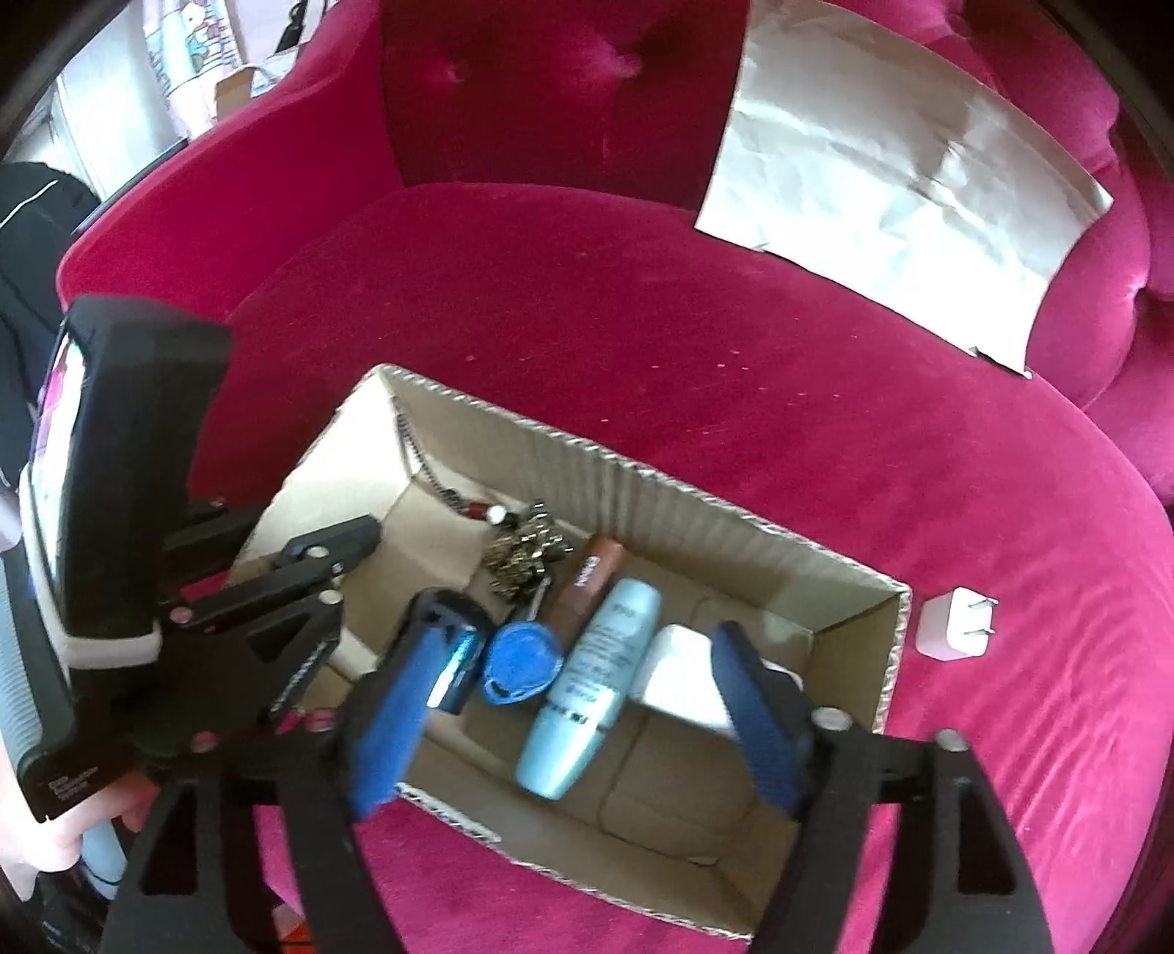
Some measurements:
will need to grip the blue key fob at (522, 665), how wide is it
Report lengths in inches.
Best guess: 1.1 in.
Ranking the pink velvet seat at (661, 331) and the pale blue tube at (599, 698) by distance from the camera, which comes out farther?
Farther: the pink velvet seat
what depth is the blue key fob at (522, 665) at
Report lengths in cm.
Roughly 15.0 cm.
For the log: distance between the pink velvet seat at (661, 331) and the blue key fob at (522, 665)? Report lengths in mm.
That's roughly 193 mm.
